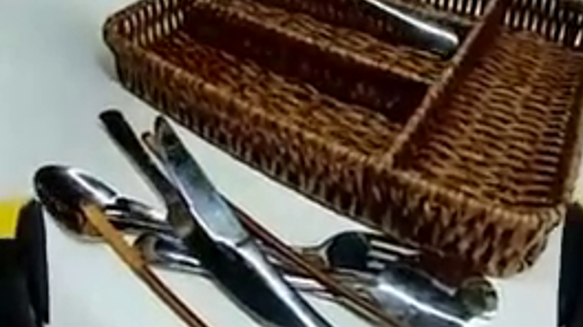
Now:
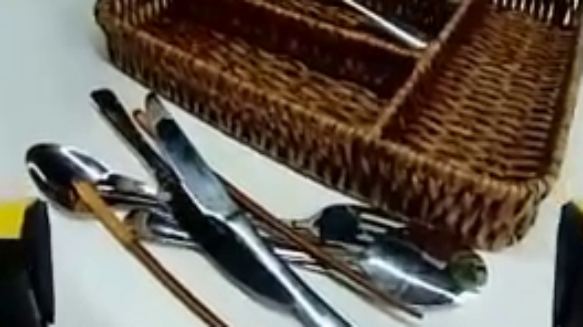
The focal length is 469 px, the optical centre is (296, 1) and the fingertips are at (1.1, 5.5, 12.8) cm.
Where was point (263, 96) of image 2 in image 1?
[274, 121]
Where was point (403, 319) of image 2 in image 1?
out of view
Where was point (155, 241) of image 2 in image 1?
[164, 266]
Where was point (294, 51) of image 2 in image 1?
[305, 75]
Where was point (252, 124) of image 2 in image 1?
[263, 149]
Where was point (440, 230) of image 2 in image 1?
[451, 257]
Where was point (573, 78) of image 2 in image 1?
out of view
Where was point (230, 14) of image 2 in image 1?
[241, 35]
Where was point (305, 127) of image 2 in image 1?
[317, 152]
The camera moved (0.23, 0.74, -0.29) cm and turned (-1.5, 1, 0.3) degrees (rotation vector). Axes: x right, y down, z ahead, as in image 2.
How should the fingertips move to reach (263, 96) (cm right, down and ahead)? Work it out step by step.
In image 1: (274, 121)
Lens distortion: too large to triangulate
Depth by eye: about 26.6 cm
Right of the camera = (x - centre x) * depth / focal length = (263 - 296) * 26.6 / 469 = -1.9 cm
Down from the camera = (y - centre y) * depth / focal length = (96 - 1) * 26.6 / 469 = 5.4 cm
Offset = (right, down, depth) - fingertips = (-1.9, 5.4, 26.6) - (1.1, 5.5, 12.8) = (-3.0, -0.1, 13.8) cm
Between the fingers? no
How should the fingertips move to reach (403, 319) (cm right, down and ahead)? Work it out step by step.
In image 1: out of view, so can't triangulate
Depth by eye: about 18.1 cm
Right of the camera: about 5.1 cm
Down from the camera: about 15.1 cm
Offset = (right, down, depth) - fingertips = (5.1, 15.1, 18.1) - (1.1, 5.5, 12.8) = (4.0, 9.6, 5.3) cm
Between the fingers? no
